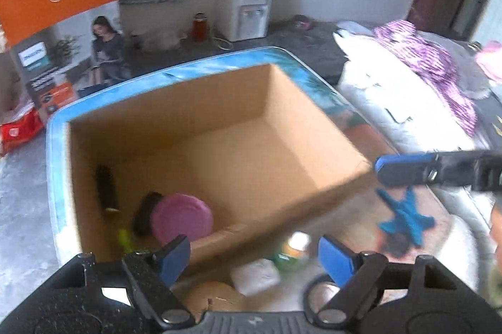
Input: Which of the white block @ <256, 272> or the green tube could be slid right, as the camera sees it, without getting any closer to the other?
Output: The white block.
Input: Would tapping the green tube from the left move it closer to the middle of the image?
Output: Yes.
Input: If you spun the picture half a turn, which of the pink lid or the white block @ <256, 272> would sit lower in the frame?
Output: The pink lid.
